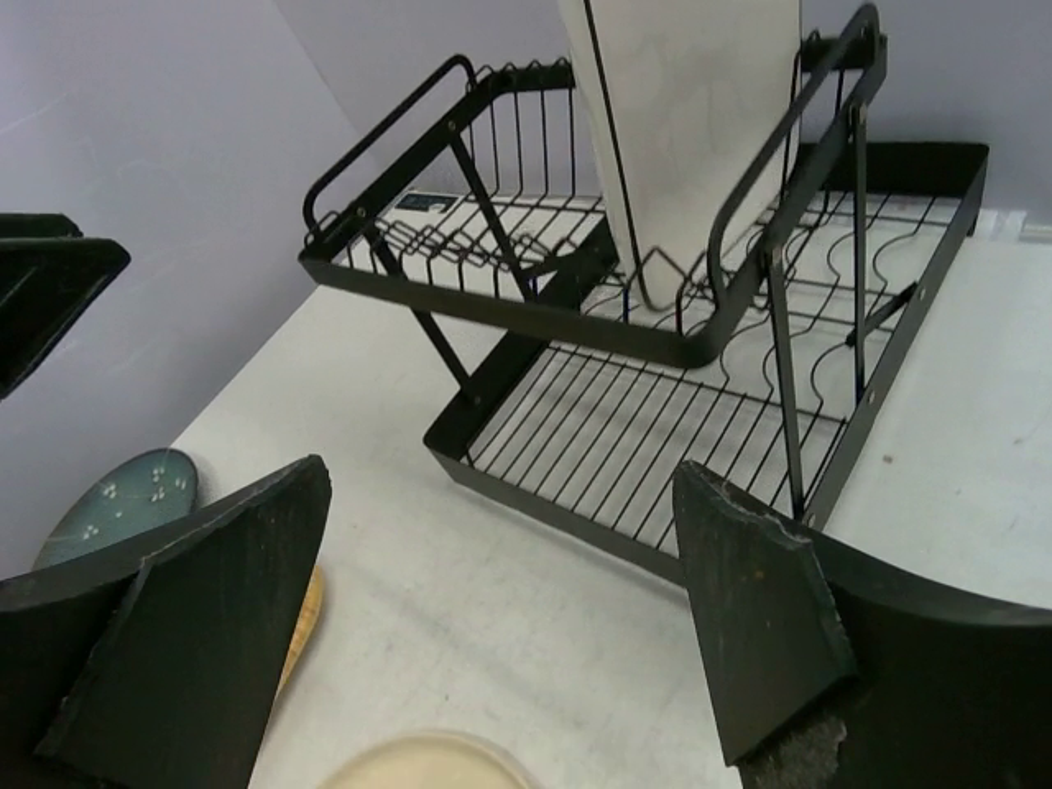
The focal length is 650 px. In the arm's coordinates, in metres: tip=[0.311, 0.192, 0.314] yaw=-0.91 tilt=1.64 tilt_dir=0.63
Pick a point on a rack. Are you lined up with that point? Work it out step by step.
Rack: at (761, 378)
Spot straight below the gripper: (722, 779)
Error right in the image ≈ 0.084 m
Error up in the image ≈ 0.258 m
Image right, in the arm's axes = (cos(yaw), sin(yaw)) = (cos(-0.91), sin(-0.91)) = (0.614, -0.790)
Image up, in the arm's axes = (-sin(yaw), cos(yaw)) = (0.790, 0.614)
Move = error right × image right + error up × image up = 0.084 × (0.614, -0.790) + 0.258 × (0.790, 0.614) = (0.255, 0.092) m
Goal = tip + move = (0.311, 0.192) + (0.255, 0.092) = (0.566, 0.284) m
Length of the move = √(0.255² + 0.092²) = 0.271 m
Lined up (within 0.02 m)? 0.271 ≥ 0.02, so no
